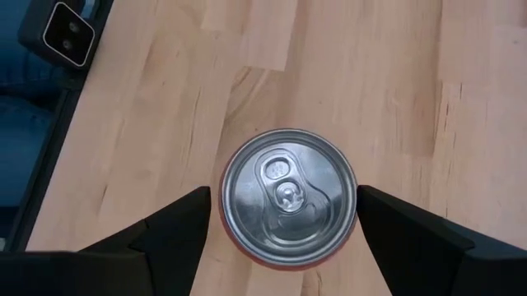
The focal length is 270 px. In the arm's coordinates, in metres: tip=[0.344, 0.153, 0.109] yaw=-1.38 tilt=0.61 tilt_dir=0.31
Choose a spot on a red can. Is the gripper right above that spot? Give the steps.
Red can: pixel (288, 197)
Going straight down, the gripper lands at: (287, 194)
Gap right in the picture ≈ 0.001 m
Gap up in the picture ≈ -0.002 m
Picture right, in the arm's axes = (cos(yaw), sin(yaw)) = (cos(-1.38), sin(-1.38)) = (0.190, -0.982)
Picture up, in the arm's axes = (-sin(yaw), cos(yaw)) = (0.982, 0.190)
Move = gap right × picture right + gap up × picture up = 0.001 × (0.190, -0.982) + (-0.002) × (0.982, 0.190) = (-0.002, -0.001) m
New position = tip + move = (0.344, 0.153) + (-0.002, -0.001) = (0.342, 0.152) m
Distance to move = √((-0.002)² + (-0.001)²) = 0.002 m
Lined up (within 0.02 m)? 0.002 < 0.02, so yes
